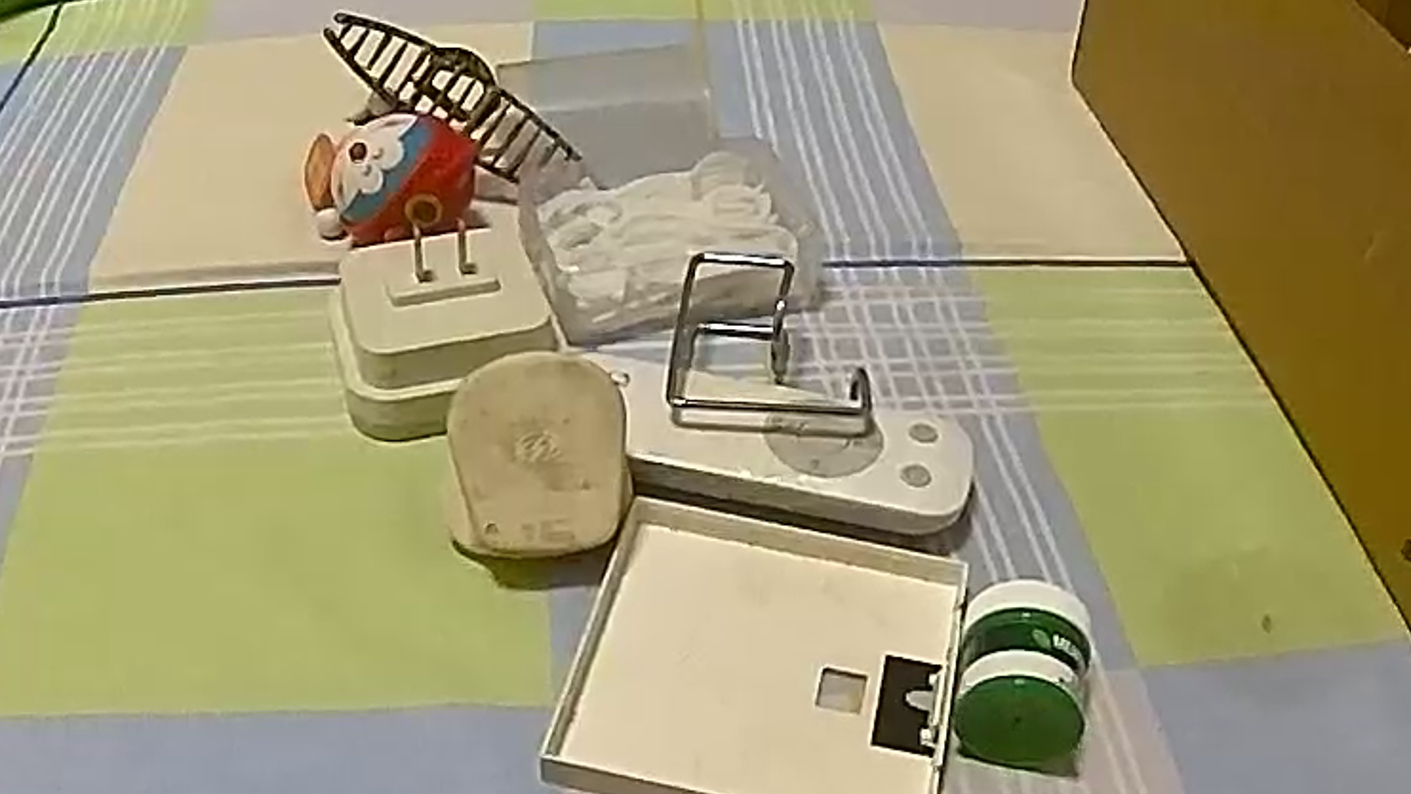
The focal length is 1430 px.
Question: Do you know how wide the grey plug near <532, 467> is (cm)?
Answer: 4.3 cm

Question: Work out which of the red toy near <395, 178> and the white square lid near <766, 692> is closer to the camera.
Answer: The white square lid

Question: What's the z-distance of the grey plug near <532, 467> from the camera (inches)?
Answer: 13.4 in

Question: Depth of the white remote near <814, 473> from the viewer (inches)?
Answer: 14.2 in

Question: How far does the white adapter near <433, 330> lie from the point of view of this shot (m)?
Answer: 0.378 m

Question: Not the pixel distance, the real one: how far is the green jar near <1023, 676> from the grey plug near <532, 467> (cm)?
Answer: 12.6 cm

